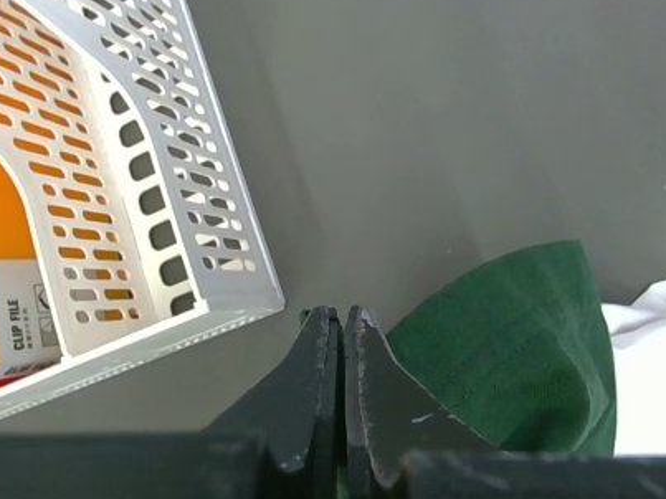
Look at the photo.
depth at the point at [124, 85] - 12.0 in.
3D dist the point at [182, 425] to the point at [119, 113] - 8.0 in.
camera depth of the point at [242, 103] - 15.5 in.
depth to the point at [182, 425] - 15.6 in.
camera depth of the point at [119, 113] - 16.5 in.
